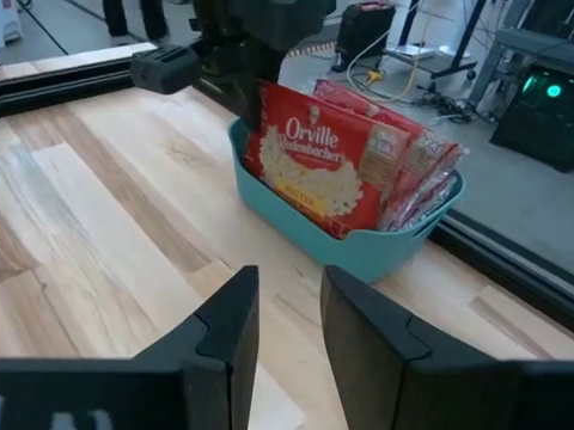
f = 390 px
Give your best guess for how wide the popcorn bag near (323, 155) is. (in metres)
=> 0.093m
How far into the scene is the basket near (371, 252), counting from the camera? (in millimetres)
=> 306mm
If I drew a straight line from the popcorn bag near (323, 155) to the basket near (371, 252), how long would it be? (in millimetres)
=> 87mm
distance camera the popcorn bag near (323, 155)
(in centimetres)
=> 31.6cm
